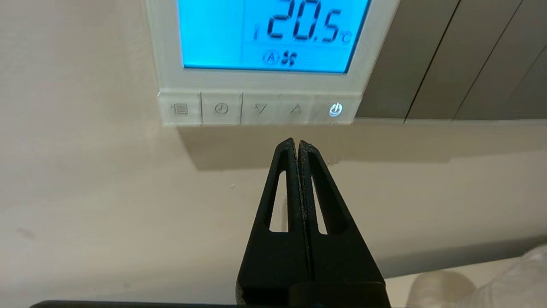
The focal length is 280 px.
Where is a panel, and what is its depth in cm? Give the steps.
Position in the image: (265, 83)
Opposite edges: (155, 63), (375, 63)
Size in the image = 375 - 155 = 220 px
Real size ≈ 8.4 cm
Depth = focal length · real size / size in the image = 280 · 8.4 / 220 = 10.7 cm
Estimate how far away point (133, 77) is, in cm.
11.5
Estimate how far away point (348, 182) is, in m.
0.19
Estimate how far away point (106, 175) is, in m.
0.15
